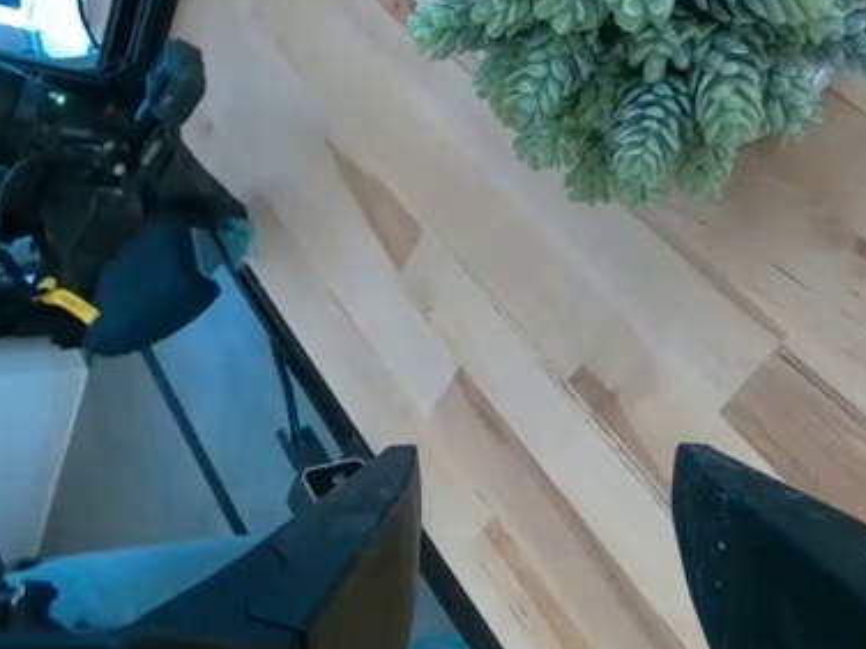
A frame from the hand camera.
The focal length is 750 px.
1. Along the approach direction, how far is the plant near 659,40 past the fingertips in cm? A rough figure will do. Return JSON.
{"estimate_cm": 11}
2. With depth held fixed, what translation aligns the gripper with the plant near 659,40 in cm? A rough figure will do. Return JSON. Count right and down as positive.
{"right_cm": 3, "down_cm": -6}
